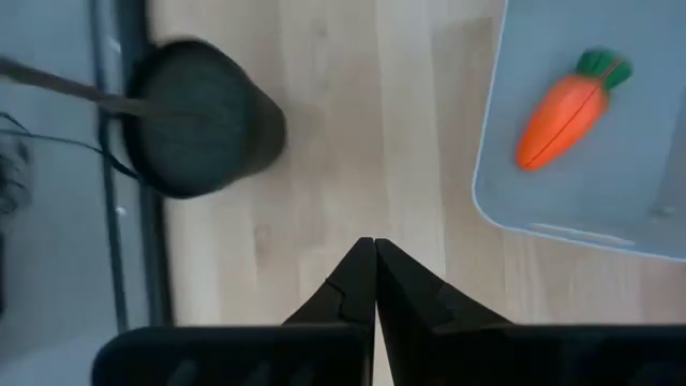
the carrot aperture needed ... 3.8 cm
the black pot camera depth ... 26.6 cm
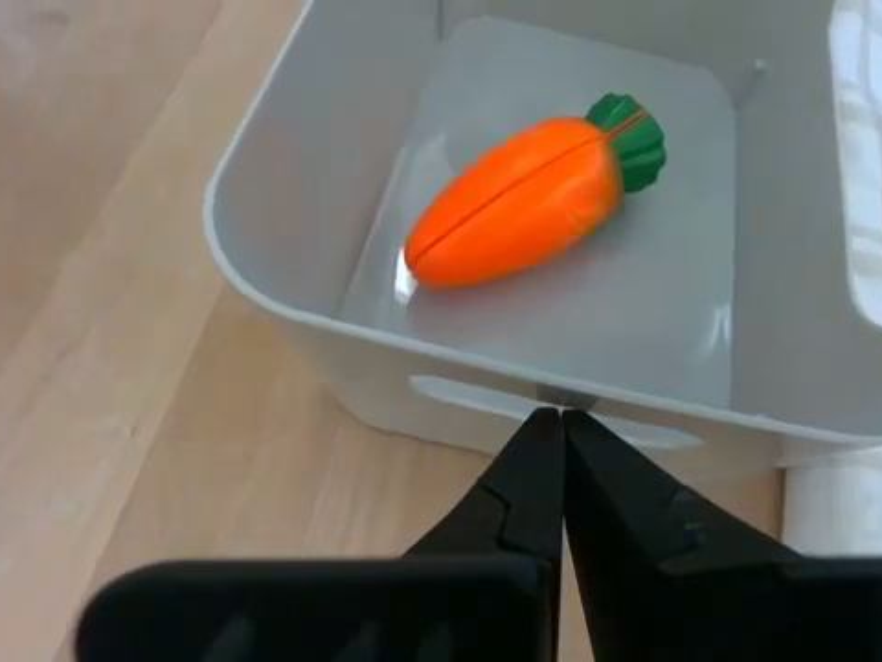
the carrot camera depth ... 16.9 cm
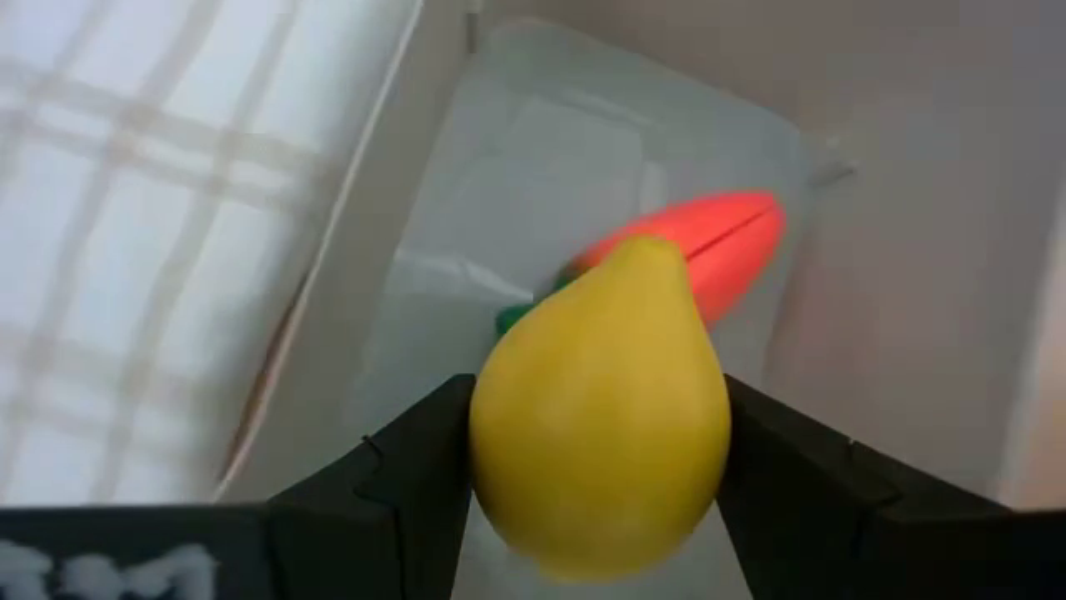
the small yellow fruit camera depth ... 7.2 cm
